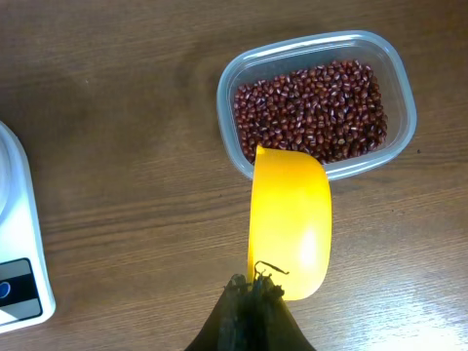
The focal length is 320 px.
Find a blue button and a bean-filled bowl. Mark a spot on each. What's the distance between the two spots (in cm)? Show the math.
Blue button: pixel (2, 292), depth: about 28.6 cm
Bean-filled bowl: pixel (314, 97), depth: about 29.4 cm
Offset across the image: about 33.7 cm
Depth offset = 29.4 - 28.6 = 0.8 cm
Distance = sqrt(offset across the image^2 + depth offset^2) = sqrt(33.7^2 + 0.8^2) = 33.7 cm
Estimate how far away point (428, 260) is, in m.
0.32
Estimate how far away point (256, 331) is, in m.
0.07
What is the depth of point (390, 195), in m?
0.33
